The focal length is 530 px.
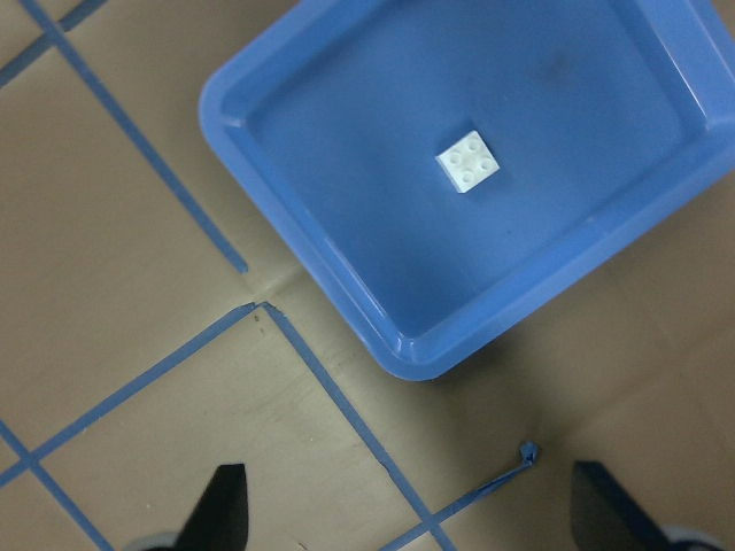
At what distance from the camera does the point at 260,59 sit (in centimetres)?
35.9

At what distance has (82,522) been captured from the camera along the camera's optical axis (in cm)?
44.7

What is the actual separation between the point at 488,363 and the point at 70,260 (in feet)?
1.111

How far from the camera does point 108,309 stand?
0.418 metres

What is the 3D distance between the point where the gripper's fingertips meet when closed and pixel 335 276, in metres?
0.237

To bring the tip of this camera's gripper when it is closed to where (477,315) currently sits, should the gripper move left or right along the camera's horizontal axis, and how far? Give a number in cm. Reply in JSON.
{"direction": "right", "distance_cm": 7.0}

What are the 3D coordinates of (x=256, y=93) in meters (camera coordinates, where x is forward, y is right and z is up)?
(0.386, -0.083, 0.134)

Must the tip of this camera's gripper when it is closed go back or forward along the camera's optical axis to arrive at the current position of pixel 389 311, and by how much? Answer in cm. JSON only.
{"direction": "forward", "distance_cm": 26.1}

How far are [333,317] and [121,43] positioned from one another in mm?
256

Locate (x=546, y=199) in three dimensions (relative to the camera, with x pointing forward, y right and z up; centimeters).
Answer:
(41.0, 13.5, 6.1)

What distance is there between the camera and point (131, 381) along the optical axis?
428 millimetres

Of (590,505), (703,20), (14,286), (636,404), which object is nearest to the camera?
(590,505)

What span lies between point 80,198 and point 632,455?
1.607 ft

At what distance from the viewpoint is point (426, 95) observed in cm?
39.6

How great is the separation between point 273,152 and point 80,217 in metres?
0.156

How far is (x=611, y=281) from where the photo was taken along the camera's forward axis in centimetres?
42.3

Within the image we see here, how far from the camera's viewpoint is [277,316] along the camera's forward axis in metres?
0.422

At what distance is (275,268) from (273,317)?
0.040m

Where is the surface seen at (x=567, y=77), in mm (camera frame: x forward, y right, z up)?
(396, 147, 149)

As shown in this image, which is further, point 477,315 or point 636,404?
point 636,404

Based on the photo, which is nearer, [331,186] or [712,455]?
[331,186]

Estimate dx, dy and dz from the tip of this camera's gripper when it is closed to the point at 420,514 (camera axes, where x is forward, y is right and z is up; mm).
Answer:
(292, 30, -144)

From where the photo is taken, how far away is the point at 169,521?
449 millimetres

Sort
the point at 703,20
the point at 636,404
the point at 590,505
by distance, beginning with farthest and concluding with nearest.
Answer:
the point at 636,404 > the point at 703,20 > the point at 590,505

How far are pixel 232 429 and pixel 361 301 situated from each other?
0.155 m

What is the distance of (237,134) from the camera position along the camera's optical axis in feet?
1.250

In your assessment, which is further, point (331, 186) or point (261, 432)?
point (261, 432)
